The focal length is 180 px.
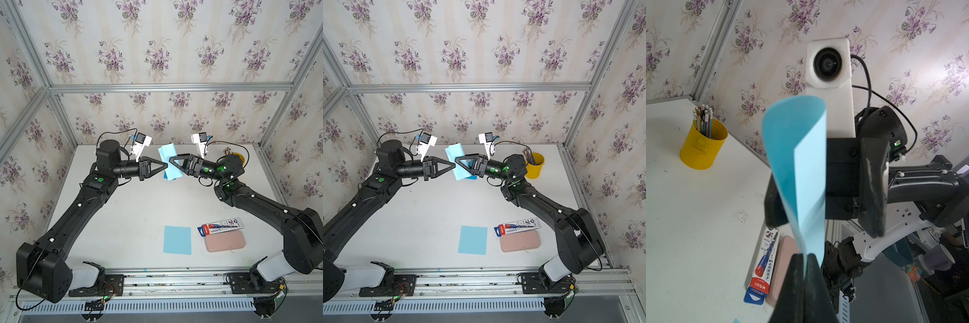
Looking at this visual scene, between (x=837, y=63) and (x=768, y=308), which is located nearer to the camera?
(x=837, y=63)

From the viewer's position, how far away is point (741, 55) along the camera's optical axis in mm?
710

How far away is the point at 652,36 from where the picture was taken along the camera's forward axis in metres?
0.494

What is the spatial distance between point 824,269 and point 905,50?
74.9cm

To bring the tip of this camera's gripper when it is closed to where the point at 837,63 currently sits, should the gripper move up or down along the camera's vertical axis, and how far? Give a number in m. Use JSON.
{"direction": "up", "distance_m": 0.127}

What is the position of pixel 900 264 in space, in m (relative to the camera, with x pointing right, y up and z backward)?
(0.453, -0.471, -0.895)

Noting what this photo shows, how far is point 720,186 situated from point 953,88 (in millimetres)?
865

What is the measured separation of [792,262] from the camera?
86mm

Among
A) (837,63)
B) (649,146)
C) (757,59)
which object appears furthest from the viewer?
(757,59)

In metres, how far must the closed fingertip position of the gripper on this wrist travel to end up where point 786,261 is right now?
0.441

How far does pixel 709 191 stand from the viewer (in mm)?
506

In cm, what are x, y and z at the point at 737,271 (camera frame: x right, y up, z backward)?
(-16.2, -23.9, -42.0)

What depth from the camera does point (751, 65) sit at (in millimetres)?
719

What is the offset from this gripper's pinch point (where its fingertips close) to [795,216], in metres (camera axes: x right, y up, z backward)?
(-0.005, 0.026, 0.013)

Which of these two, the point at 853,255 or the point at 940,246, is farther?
the point at 940,246

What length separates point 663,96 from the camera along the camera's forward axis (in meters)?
0.652

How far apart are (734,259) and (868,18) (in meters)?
0.799

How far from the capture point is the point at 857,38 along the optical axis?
64.2cm

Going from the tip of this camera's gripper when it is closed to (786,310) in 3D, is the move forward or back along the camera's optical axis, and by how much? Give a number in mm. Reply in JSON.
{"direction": "back", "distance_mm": 33}

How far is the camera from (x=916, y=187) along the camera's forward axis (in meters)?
0.347

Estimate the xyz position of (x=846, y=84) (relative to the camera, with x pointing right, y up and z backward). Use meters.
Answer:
(0.034, 0.063, -0.157)

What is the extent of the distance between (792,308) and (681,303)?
0.393m

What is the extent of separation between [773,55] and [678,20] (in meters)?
0.302

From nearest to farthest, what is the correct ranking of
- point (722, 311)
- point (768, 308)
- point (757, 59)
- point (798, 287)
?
point (798, 287)
point (722, 311)
point (768, 308)
point (757, 59)

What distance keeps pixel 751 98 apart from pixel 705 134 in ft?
1.158

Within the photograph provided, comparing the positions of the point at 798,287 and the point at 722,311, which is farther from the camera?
the point at 722,311

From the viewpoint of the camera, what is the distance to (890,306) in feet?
2.231
